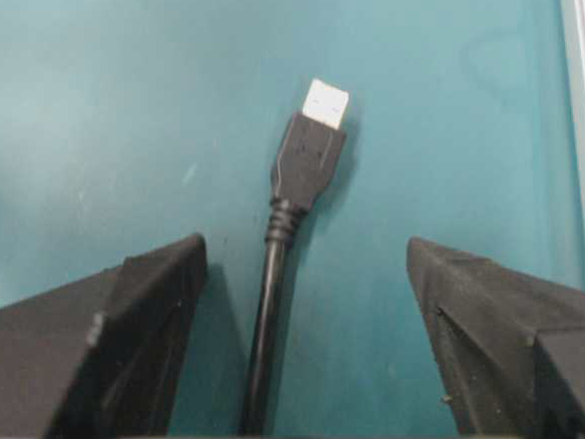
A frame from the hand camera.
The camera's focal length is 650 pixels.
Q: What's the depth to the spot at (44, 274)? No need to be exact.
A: 16 cm
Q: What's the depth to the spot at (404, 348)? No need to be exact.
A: 16 cm
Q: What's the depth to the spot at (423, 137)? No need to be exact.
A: 19 cm
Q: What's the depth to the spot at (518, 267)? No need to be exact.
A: 17 cm
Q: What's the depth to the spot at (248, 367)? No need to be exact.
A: 15 cm
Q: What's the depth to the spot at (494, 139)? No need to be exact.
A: 19 cm
